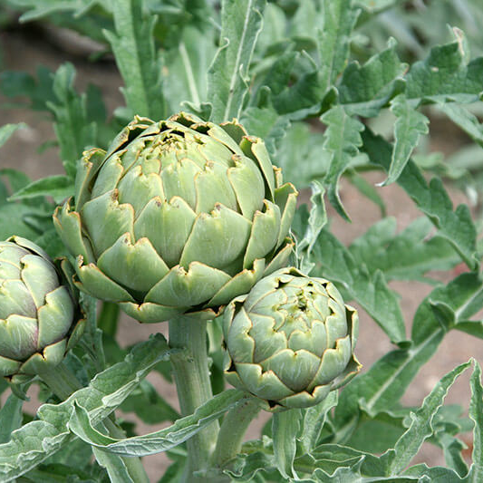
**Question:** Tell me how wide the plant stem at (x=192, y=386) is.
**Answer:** 1.6 centimetres.

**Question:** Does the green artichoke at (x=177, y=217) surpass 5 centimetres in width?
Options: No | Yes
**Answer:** Yes

